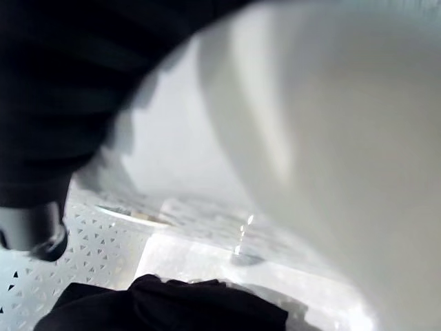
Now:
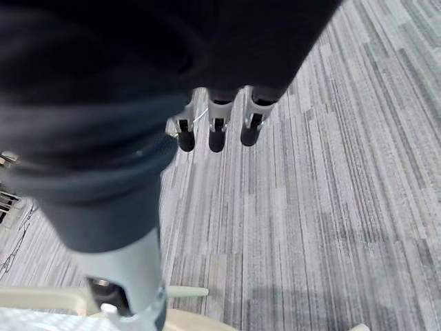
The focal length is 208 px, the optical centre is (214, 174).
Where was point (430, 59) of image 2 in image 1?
out of view
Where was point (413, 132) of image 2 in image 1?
out of view
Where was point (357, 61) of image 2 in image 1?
out of view
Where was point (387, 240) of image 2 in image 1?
out of view
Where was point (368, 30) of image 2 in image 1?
out of view
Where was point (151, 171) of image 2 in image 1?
on the gripper
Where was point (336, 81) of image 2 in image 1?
out of view
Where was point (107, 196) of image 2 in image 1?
on the gripper
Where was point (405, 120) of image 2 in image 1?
out of view
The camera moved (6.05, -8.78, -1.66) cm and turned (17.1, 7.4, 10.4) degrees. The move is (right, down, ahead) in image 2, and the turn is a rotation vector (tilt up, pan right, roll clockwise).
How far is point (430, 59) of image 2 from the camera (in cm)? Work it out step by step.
Same point in image 1: out of view, so can't triangulate
Estimated depth ≈ 50.7 cm
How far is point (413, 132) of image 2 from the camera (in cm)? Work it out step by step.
Same point in image 1: out of view, so can't triangulate
Estimated depth ≈ 46.8 cm
